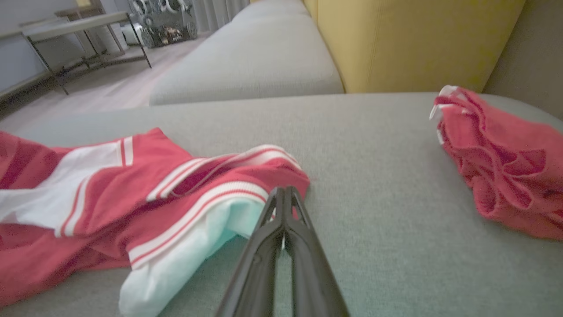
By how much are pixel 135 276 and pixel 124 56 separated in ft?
11.237

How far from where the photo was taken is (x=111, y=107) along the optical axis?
56.37 inches

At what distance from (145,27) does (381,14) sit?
130.84 inches

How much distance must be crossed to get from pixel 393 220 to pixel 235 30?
1148 mm

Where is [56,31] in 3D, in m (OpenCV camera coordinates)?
(-1.655, -1.069, 1.479)

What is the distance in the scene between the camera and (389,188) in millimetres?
211

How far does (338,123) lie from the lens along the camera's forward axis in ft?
0.987

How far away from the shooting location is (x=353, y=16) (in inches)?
20.17

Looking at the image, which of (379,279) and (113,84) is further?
(113,84)

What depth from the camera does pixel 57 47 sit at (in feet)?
6.198

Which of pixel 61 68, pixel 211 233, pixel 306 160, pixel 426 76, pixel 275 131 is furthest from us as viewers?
pixel 61 68

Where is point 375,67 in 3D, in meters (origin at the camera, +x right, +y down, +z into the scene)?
(0.210, -0.245, 0.482)

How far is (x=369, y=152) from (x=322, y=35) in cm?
97.5

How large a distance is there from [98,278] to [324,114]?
320 mm

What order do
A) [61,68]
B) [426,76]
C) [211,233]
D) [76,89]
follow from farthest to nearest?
[61,68] → [76,89] → [426,76] → [211,233]

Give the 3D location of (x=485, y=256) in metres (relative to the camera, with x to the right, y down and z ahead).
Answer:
(0.157, 0.062, 0.161)

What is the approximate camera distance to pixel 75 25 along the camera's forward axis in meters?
1.523

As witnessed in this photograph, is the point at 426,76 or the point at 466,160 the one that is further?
the point at 426,76

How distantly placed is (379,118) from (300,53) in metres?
0.464

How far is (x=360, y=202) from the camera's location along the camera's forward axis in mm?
202

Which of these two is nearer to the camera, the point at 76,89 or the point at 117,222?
the point at 117,222

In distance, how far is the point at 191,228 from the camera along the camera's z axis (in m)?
0.151

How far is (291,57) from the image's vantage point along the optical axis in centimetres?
64.0
